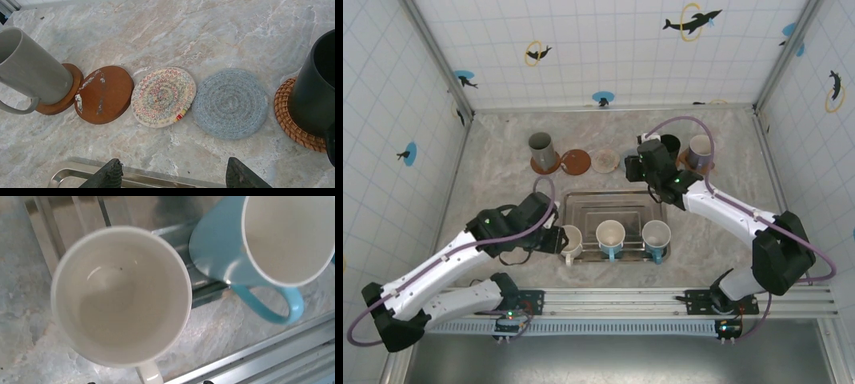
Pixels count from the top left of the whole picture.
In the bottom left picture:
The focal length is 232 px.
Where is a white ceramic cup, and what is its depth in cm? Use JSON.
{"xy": [120, 296], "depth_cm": 23.1}
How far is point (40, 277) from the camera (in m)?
0.213
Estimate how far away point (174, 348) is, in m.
0.258
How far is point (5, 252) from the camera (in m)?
0.203
